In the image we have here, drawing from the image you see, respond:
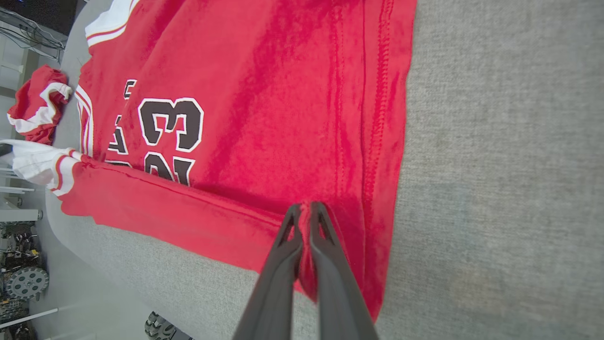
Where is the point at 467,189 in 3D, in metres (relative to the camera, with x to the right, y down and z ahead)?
(0.079, 0.000, 0.109)

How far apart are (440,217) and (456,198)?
12 mm

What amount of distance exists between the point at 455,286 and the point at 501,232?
3.3 centimetres

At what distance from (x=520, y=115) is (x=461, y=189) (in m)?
0.04

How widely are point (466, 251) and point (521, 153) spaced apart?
50 mm

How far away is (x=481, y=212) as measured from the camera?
10.7cm

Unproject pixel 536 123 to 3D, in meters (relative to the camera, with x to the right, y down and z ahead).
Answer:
(0.099, -0.028, 0.094)

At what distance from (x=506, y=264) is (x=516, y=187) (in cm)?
3.5

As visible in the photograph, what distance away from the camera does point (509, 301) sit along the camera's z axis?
9.9 cm

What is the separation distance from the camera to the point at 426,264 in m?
0.12

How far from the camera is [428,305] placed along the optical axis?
0.11 metres

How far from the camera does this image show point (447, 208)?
0.11 m

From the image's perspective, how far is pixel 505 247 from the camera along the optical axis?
10.2cm

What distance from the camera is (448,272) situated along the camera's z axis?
111mm

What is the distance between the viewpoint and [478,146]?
106 mm

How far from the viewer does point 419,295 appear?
0.379ft

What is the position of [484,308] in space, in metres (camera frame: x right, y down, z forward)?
(0.084, 0.055, 0.104)

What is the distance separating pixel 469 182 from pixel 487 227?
2.2 centimetres
